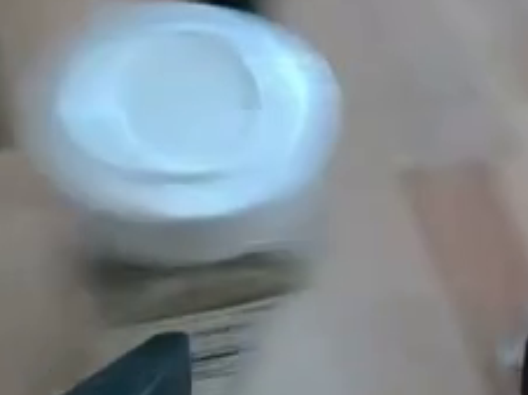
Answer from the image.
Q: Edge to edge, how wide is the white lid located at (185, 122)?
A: about 0.044 metres
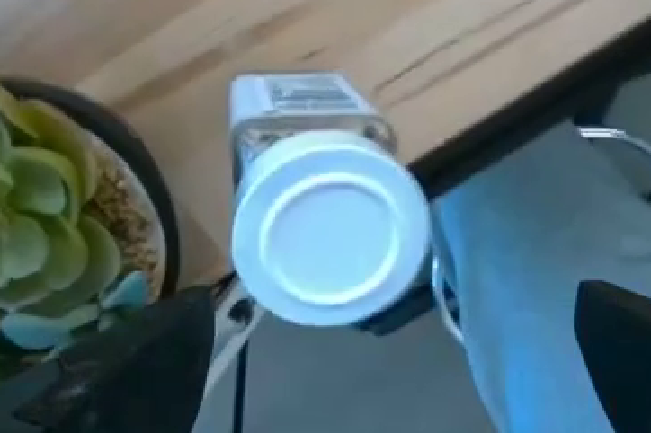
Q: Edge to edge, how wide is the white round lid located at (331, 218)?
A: about 0.042 metres
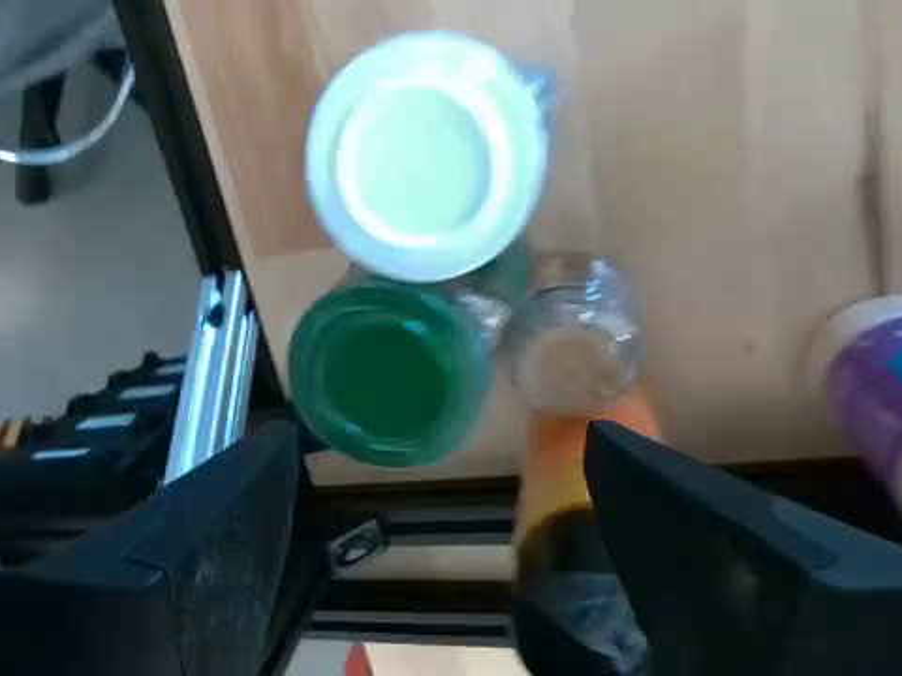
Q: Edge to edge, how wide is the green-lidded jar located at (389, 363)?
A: about 0.045 metres
